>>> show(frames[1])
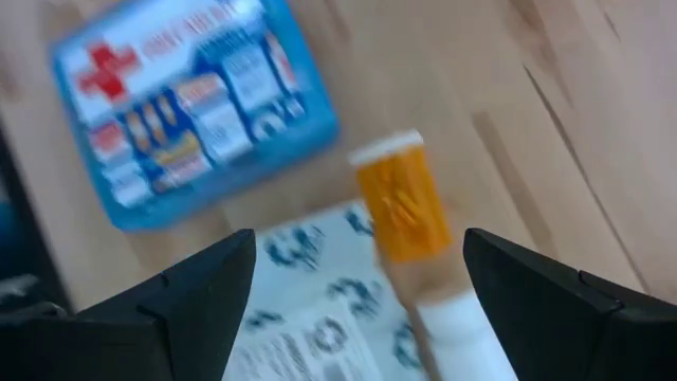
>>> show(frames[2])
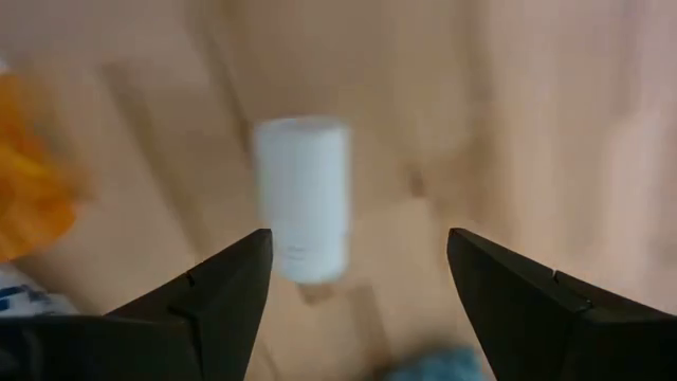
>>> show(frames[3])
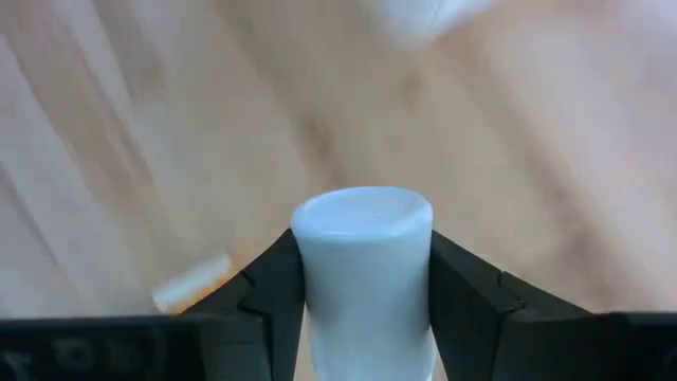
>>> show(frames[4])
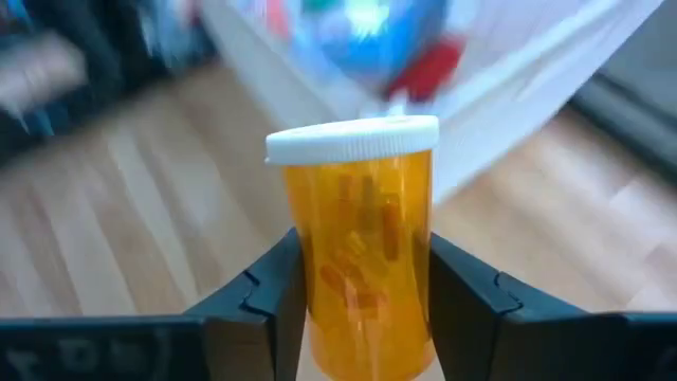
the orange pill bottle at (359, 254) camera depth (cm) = 8.2
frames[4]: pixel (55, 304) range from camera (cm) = 32.5
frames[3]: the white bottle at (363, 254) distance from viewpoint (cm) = 7.9
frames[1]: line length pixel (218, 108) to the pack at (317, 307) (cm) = 12.6
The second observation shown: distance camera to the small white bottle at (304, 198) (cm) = 15.4
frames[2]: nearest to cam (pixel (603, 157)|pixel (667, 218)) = pixel (603, 157)
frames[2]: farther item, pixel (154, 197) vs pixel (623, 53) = pixel (623, 53)
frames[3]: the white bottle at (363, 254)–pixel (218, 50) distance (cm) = 19.1
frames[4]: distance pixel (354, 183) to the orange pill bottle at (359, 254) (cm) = 1.7
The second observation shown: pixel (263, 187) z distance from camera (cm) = 16.6
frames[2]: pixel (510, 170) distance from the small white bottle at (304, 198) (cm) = 14.2
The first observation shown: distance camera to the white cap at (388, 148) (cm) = 18.5
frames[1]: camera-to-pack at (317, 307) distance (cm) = 18.6
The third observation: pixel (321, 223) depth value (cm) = 8.7
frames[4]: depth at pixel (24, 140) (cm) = 40.6
